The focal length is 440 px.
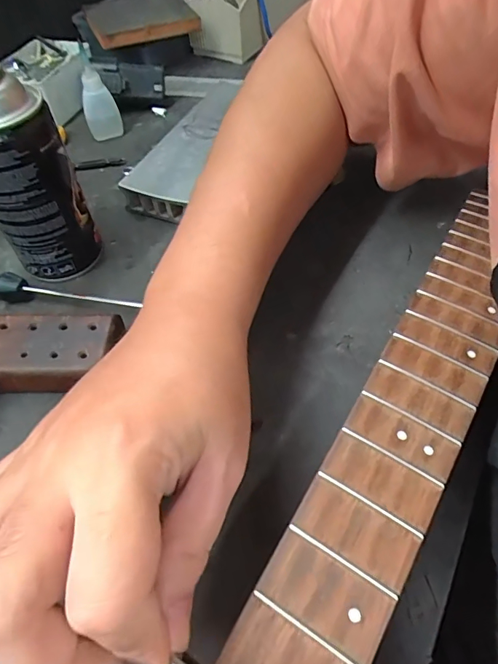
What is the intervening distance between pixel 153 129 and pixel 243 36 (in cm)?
17.1

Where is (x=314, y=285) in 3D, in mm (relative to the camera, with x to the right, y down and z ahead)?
(49, -35, 334)

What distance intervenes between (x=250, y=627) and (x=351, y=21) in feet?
1.07

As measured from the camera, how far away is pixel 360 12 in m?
0.26

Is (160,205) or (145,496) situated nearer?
(145,496)

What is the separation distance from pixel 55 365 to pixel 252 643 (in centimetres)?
19.0

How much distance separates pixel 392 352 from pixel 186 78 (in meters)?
0.45

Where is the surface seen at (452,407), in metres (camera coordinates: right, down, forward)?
(0.108, 0.040, 0.236)

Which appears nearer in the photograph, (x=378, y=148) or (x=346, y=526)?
(x=346, y=526)

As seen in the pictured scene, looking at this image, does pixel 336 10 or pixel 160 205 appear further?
pixel 160 205

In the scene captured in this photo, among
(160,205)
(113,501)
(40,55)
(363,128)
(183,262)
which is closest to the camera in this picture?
(113,501)

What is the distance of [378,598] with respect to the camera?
0.18 meters

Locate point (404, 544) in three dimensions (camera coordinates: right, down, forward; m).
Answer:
(0.068, 0.093, 0.194)

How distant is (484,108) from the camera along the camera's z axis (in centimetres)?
25.7

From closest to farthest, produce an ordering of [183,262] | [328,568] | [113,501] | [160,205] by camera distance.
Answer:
[113,501], [328,568], [183,262], [160,205]

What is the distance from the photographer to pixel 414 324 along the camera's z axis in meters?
0.27

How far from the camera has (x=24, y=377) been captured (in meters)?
0.28

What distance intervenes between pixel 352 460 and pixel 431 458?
0.04m

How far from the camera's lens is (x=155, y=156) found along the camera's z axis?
15.96 inches

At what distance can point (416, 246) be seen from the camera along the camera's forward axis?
0.35 m

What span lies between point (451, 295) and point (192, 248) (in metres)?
0.17

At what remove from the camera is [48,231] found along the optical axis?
0.31 metres

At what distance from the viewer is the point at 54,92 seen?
18.76 inches
